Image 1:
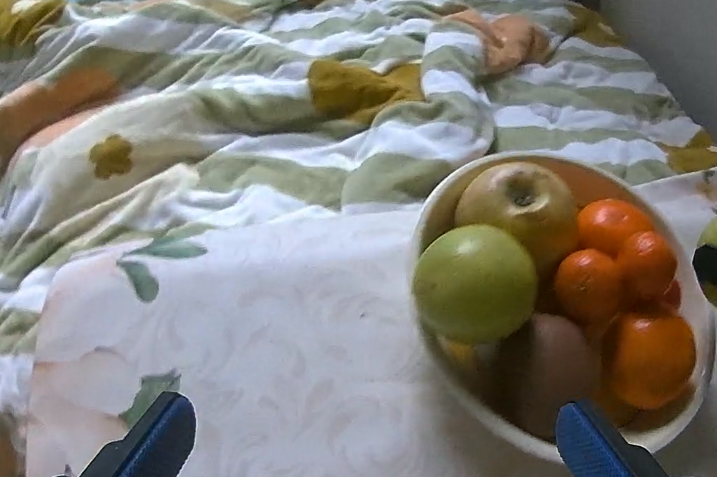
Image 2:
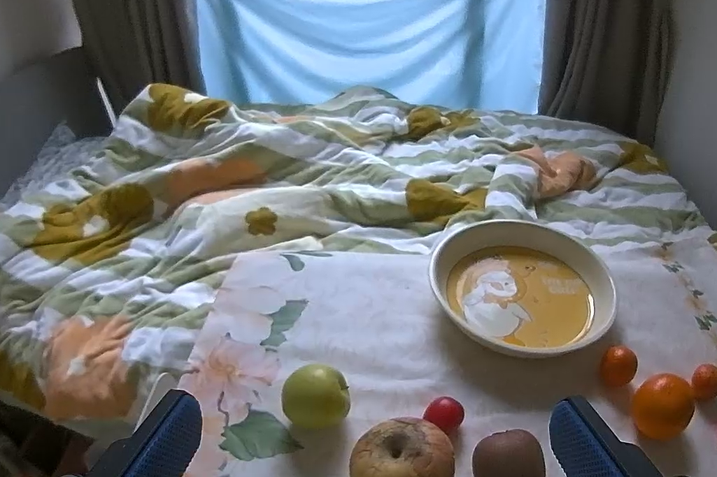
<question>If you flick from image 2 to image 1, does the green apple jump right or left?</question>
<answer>Right</answer>
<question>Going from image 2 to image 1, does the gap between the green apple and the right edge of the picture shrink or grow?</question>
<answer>Shrink</answer>
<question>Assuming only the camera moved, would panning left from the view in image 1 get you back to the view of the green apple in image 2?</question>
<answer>No</answer>
